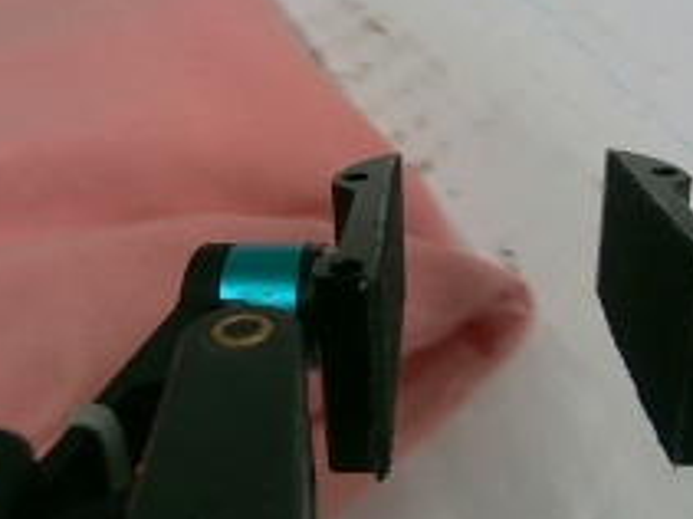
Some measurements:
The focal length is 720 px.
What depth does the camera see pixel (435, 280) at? ~5.5 inches
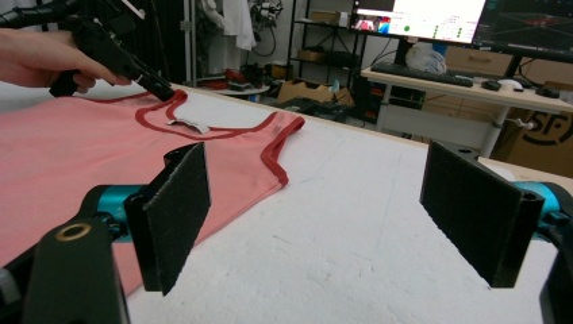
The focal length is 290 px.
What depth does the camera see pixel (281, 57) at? ~131.2 inches
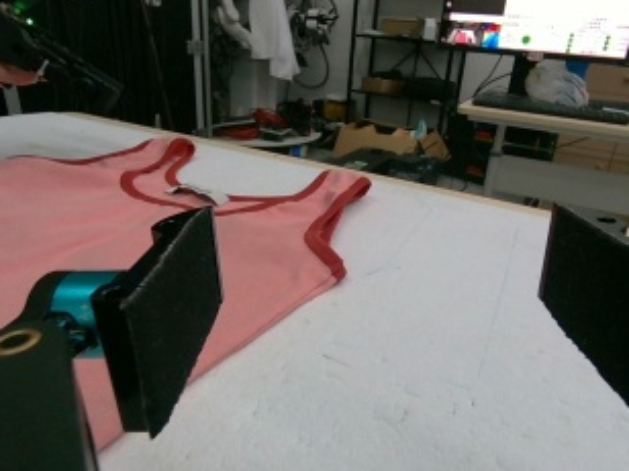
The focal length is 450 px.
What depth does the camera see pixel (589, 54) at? ~54.3 inches
